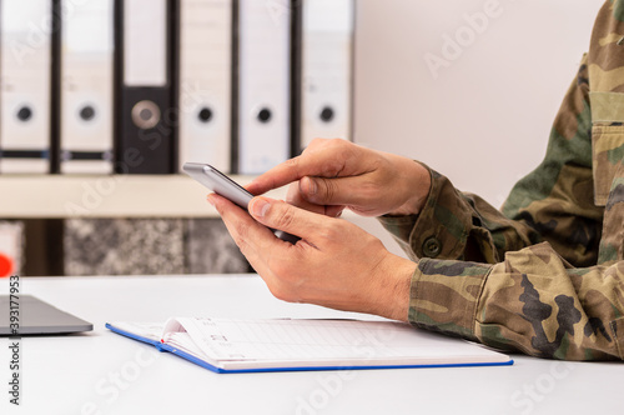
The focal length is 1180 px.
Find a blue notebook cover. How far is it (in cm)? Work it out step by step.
Pixel: (308, 365)
Endpoints: (106, 324), (507, 365)
Apparent size = √((507 - 106)² + (365 - 324)²) = 403 px
Actual size ≈ 27.0 cm
Depth = focal length · actual size / apparent size = 1180 · 27.0 / 403 = 79.1 cm
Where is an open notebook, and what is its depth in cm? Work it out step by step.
Pixel: (305, 344)
Endpoints: (106, 325), (511, 359)
Apparent size = √((511 - 106)² + (359 - 325)²) = 406 px
Actual size ≈ 27.8 cm
Depth = focal length · actual size / apparent size = 1180 · 27.8 / 406 = 80.8 cm
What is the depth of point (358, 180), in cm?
100.2
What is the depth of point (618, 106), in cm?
110.1
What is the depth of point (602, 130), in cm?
110.7
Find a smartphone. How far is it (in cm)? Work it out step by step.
Pixel: (227, 190)
Endpoints: (185, 163), (297, 240)
Apparent size = √((297 - 185)² + (240 - 163)²) = 136 px
Actual size ≈ 9.9 cm
Depth = focal length · actual size / apparent size = 1180 · 9.9 / 136 = 85.9 cm
